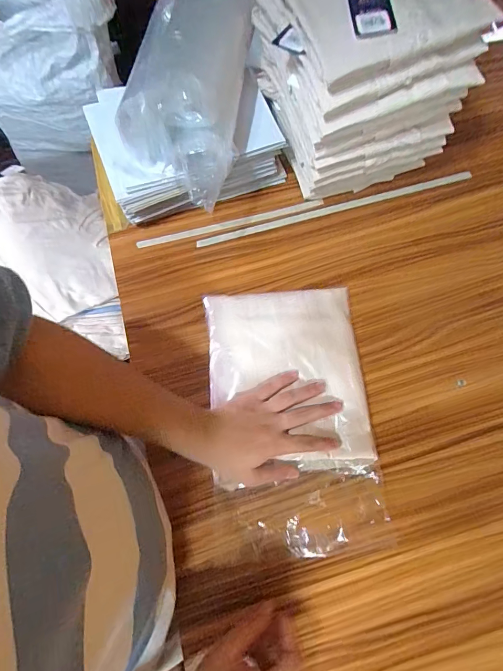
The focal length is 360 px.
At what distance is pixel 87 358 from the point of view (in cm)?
39.4

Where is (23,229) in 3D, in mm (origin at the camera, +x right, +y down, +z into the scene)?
(-494, -230, 789)

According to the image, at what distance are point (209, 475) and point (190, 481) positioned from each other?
0.083 ft

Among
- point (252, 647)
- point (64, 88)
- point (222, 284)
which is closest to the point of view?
point (252, 647)

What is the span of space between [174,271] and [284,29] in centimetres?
35.1

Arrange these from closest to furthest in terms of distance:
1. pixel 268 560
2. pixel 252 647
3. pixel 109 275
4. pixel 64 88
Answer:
pixel 252 647
pixel 268 560
pixel 109 275
pixel 64 88

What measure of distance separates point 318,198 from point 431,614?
59.1cm

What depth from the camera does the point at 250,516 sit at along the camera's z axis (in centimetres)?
46.1

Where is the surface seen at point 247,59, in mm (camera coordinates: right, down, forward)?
(-7, -435, 574)

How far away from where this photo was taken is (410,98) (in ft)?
1.467

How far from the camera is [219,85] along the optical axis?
1.691ft

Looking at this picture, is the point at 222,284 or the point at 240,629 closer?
the point at 240,629

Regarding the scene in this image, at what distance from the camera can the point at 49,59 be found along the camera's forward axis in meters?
0.955

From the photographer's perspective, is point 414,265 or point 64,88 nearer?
point 414,265

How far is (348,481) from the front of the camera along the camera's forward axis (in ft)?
1.536

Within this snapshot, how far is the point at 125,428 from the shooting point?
1.343ft

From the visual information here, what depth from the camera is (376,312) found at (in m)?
0.548

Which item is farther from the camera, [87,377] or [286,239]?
[286,239]

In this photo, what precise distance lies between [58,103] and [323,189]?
37.50 inches

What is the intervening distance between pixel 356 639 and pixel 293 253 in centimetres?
50.9

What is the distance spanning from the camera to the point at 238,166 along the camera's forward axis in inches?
22.45

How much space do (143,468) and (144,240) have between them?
0.367 m

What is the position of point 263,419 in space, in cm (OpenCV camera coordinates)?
(1.5, 10.5, 45.3)
